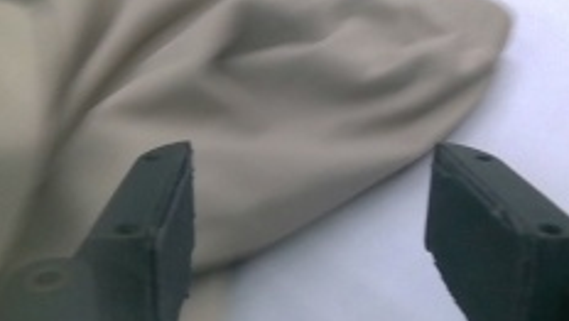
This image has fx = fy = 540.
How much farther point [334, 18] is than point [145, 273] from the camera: 14.7 centimetres.
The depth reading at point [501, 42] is 22.0 centimetres.
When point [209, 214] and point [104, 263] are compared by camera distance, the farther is point [209, 214].
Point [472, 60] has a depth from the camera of 20.7 centimetres.
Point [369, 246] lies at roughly 16.7 centimetres from the camera.
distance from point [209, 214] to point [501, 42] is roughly 14.3 centimetres
